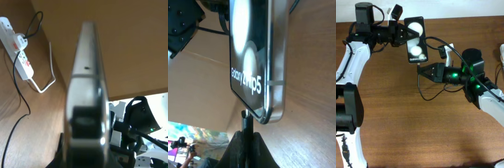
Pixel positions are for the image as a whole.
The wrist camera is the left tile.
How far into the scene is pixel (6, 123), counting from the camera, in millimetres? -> approximately 407 mm
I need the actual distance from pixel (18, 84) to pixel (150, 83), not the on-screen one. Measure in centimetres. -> approximately 78.6 cm
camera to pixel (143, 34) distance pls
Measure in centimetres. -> approximately 80.3 cm
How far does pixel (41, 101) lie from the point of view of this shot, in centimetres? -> approximately 62.6 cm
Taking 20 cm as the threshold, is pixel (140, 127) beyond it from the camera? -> yes
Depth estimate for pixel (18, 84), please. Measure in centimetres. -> approximately 50.0 cm
